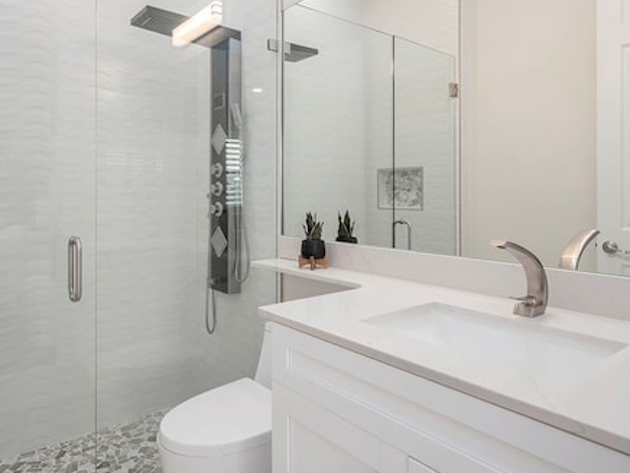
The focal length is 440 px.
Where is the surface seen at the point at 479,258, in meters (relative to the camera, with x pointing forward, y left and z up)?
(1.33, -0.47, -0.06)

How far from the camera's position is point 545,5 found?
1.17m

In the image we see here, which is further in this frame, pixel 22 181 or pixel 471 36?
pixel 22 181

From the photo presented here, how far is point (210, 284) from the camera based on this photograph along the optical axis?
2224mm

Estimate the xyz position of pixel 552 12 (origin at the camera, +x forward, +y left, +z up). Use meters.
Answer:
(1.16, -0.61, 0.58)

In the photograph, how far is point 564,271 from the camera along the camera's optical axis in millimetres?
1164

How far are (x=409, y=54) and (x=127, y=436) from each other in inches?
76.7

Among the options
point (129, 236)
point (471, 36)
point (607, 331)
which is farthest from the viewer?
point (129, 236)

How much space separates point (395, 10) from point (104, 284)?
1661mm

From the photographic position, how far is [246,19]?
210 centimetres

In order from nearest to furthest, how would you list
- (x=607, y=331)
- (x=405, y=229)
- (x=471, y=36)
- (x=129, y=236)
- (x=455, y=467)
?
(x=455, y=467) → (x=607, y=331) → (x=471, y=36) → (x=405, y=229) → (x=129, y=236)

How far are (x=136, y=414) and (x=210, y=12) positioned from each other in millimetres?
1967

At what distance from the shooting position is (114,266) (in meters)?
1.99

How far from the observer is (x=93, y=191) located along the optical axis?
189 centimetres

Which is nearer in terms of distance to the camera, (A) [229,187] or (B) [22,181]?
(B) [22,181]

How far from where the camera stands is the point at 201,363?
221 cm

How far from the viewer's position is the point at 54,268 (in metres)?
1.83

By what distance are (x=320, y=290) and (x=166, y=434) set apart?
815 mm

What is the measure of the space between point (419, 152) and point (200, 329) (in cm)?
140

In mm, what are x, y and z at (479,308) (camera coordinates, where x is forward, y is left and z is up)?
(1151, -406, -177)

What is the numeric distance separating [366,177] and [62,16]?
150cm

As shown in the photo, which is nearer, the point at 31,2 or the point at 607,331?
the point at 607,331

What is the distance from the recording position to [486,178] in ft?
4.34
